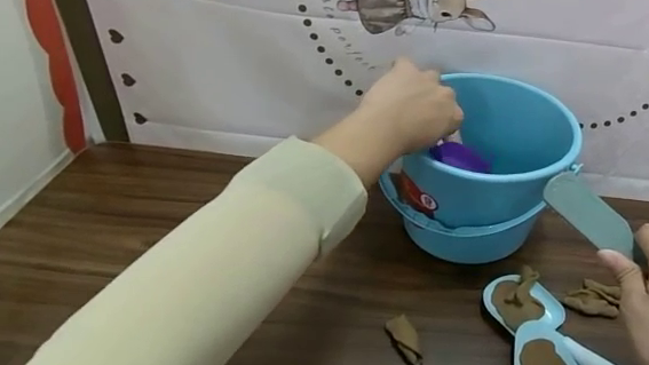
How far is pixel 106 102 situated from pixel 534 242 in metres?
0.560

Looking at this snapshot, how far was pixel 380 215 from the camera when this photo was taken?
2.204ft

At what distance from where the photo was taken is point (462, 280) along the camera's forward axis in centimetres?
60.8

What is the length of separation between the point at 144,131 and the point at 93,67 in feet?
0.355

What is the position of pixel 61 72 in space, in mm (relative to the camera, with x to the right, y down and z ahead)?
(-282, -141, 735)

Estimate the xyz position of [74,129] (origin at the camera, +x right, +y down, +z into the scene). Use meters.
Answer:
(-0.287, -0.077, 0.798)

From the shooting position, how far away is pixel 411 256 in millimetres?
641

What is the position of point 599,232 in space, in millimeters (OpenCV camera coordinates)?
(204, 45, 394)

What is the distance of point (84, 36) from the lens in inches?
28.58

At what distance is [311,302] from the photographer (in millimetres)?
615

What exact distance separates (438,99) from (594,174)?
338 millimetres

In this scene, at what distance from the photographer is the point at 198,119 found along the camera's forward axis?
789mm

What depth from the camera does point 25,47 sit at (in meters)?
0.679

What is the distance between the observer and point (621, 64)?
588mm

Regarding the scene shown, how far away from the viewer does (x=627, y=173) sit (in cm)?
68.6
